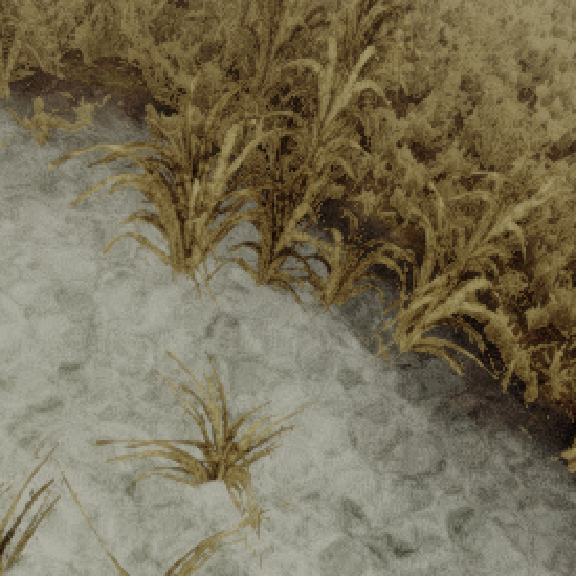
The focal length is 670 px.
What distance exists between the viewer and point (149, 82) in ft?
16.7

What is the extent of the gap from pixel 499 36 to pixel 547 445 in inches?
144

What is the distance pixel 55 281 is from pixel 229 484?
1.77m

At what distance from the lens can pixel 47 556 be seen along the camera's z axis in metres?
4.14

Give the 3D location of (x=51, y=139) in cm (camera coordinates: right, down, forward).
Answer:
(-161, -109, 503)

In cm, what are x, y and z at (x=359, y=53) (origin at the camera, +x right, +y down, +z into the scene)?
(48, -161, 441)

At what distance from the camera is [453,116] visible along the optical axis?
18.9 feet

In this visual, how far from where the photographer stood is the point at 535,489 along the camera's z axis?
444cm

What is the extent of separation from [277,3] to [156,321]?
2.30 meters

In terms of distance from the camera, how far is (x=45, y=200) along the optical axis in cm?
486

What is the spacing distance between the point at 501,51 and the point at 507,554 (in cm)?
423

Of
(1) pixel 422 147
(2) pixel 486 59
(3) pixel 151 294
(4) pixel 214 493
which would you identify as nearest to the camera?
(4) pixel 214 493

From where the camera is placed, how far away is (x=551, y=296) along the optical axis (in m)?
4.62

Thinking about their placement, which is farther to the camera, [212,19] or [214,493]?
[212,19]

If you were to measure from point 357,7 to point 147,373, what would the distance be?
267cm

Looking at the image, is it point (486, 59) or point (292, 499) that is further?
point (486, 59)

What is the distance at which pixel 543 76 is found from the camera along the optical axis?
6170 mm

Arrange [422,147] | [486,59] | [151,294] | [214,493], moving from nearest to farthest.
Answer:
[214,493]
[151,294]
[422,147]
[486,59]

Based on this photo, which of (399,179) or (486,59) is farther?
(486,59)

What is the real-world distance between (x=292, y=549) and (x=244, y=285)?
1630mm

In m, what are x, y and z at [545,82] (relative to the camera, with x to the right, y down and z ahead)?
(2.45, -1.95, 5.87)

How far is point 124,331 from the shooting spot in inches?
182

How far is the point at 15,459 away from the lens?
14.1 ft
